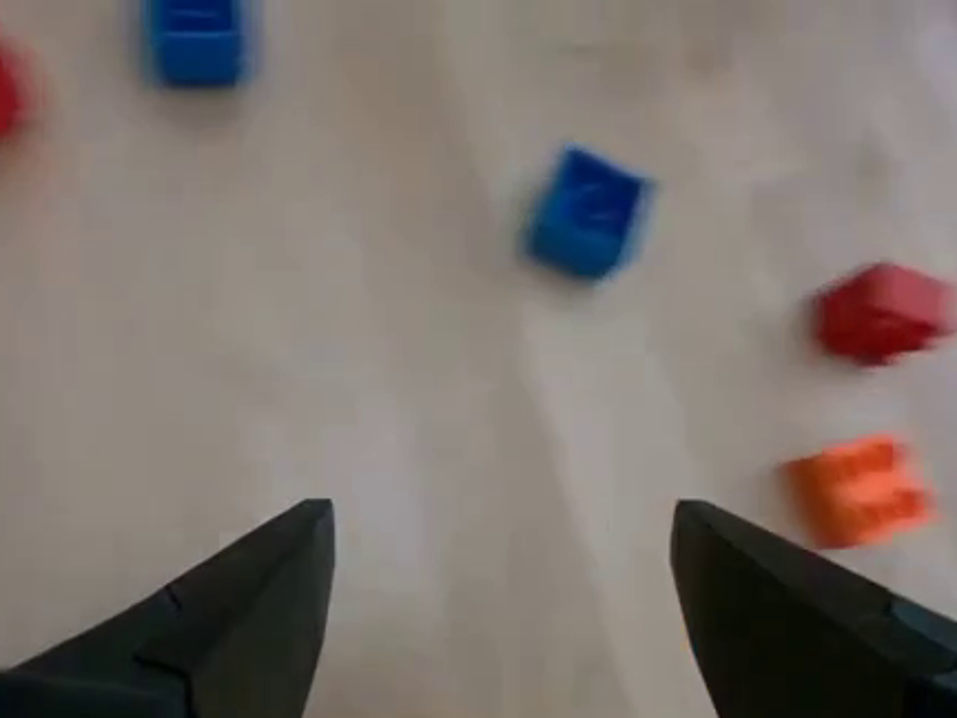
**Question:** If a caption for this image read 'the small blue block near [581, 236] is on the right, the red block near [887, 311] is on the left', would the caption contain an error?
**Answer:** yes

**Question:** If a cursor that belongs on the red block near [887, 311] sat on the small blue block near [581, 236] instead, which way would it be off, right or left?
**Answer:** left

